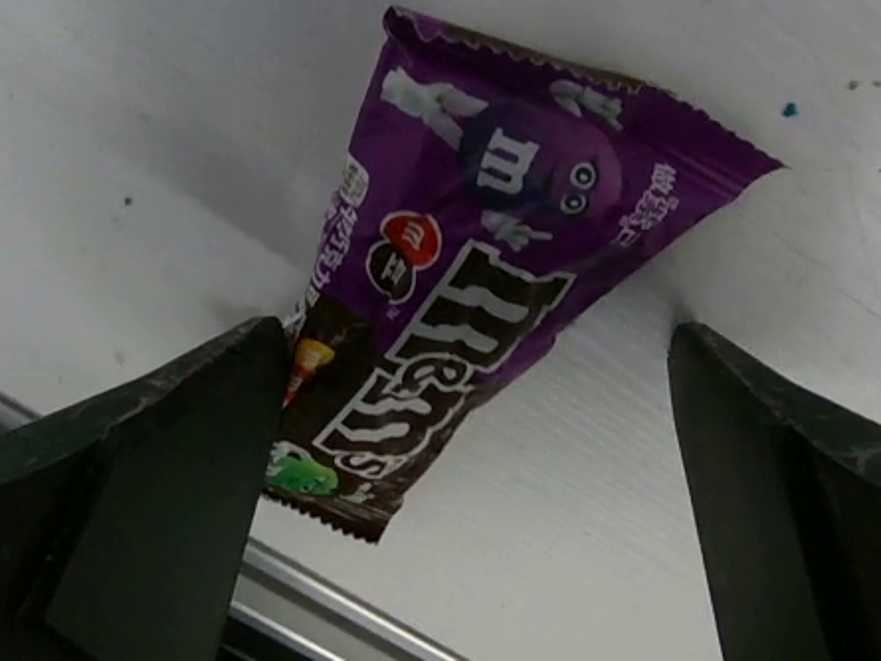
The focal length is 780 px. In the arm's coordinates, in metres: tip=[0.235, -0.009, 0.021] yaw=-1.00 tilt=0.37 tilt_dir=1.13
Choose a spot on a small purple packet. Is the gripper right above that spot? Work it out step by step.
Small purple packet: pixel (513, 177)
Going straight down, the gripper lands at: (473, 340)
Gap right in the image ≈ 0.011 m
Gap up in the image ≈ 0.044 m
Image right, in the arm's axes = (cos(yaw), sin(yaw)) = (cos(-1.00), sin(-1.00)) = (0.540, -0.841)
Image up, in the arm's axes = (-sin(yaw), cos(yaw)) = (0.841, 0.540)
Move = gap right × image right + gap up × image up = 0.011 × (0.540, -0.841) + 0.044 × (0.841, 0.540) = (0.043, 0.015) m
New position = tip + move = (0.235, -0.009) + (0.043, 0.015) = (0.278, 0.006) m
Distance to move = √(0.043² + 0.015²) = 0.046 m
Lined up (within 0.02 m)? 0.046 ≥ 0.02, so no
